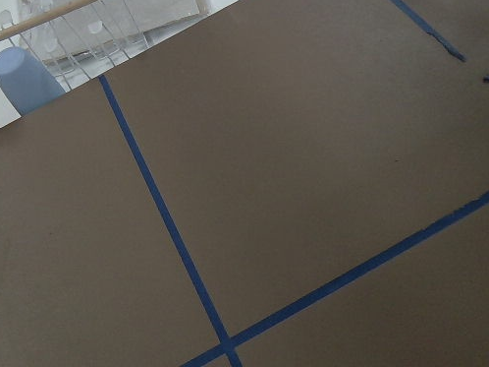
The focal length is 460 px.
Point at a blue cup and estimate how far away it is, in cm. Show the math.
Pixel: (25, 79)
Edge pixels: (2, 50), (43, 104)
Size in the image = √((43 - 2)² + (104 - 50)²) = 68 px
Physical size ≈ 9.4 cm
Depth = focal length × physical size / size in the image = 460 × 9.4 / 68 = 63.6 cm
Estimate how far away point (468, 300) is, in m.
0.435
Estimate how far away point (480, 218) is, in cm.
46.5
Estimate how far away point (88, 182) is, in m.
0.586
